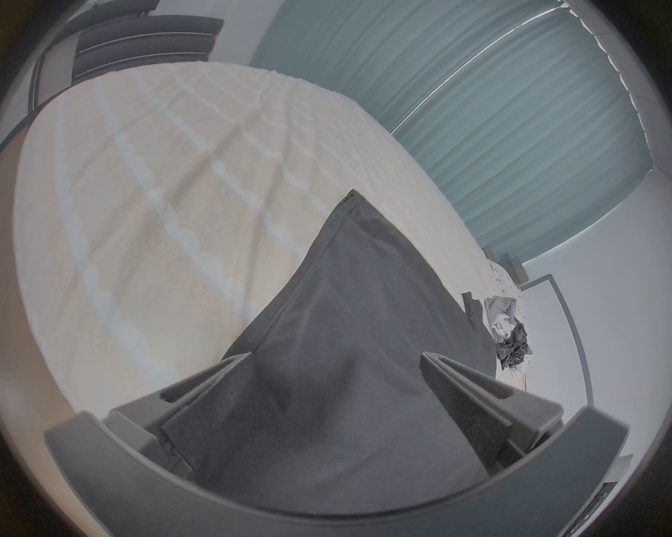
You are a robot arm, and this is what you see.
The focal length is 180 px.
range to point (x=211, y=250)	12.6 centimetres
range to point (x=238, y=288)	12.7 centimetres
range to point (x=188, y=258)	11.2 centimetres
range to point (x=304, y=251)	17.8 centimetres
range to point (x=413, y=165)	80.4 centimetres
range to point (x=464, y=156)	107.6 centimetres
